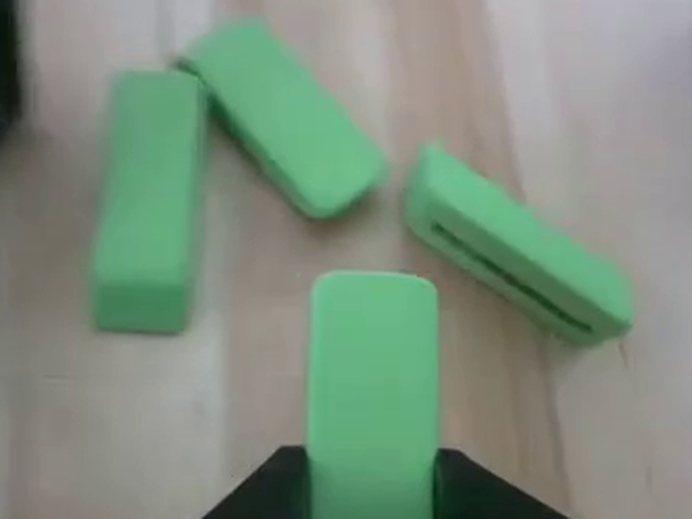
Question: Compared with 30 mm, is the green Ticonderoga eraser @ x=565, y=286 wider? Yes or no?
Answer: No.

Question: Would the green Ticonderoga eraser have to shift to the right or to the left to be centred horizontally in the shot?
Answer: left

